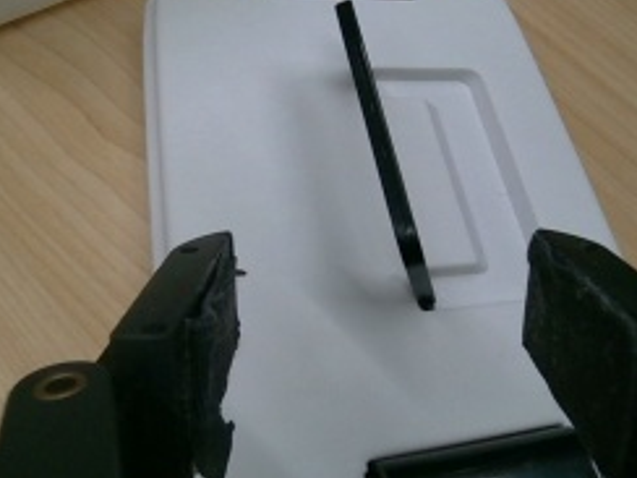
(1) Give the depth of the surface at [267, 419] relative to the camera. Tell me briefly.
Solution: The range from the camera to the surface at [267, 419] is 17cm.
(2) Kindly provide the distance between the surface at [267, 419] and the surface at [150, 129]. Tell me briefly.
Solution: The real-world distance between the surface at [267, 419] and the surface at [150, 129] is approximately 12cm.
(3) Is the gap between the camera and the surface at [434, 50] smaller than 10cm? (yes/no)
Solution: no
